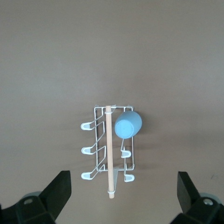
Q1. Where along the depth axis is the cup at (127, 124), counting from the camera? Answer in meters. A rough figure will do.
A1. around 0.48 meters

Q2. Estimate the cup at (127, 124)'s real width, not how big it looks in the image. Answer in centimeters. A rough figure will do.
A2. around 7 centimeters

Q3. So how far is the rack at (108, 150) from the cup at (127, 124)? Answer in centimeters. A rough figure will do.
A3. around 8 centimeters

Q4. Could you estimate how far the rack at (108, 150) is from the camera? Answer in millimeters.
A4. around 472 millimeters

